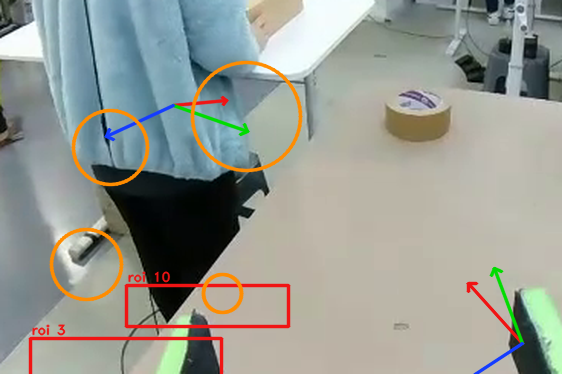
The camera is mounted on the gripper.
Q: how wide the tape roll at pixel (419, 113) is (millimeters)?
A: 106
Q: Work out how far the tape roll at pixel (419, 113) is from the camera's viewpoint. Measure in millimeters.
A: 854
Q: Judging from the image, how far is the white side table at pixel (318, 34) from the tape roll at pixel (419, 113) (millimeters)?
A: 590
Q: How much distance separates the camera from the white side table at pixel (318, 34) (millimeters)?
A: 1369
